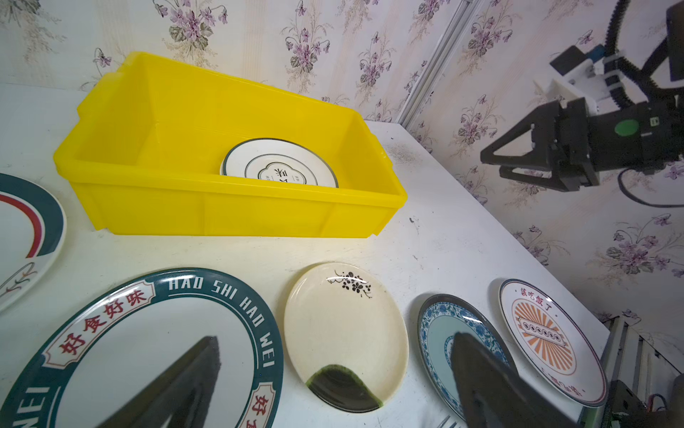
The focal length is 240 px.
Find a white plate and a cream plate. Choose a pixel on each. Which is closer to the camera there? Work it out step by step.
White plate: at (271, 159), depth ≈ 40.5 cm
Cream plate: at (345, 329), depth ≈ 28.7 cm
Depths: 28.7 < 40.5
Answer: cream plate
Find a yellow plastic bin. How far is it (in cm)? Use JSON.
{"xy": [165, 115], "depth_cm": 38.9}
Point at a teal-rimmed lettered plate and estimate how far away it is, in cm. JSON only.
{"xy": [129, 335], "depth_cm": 20.8}
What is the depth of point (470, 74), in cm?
70.7
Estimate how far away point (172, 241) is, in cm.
28.0
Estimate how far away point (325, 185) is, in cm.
41.0
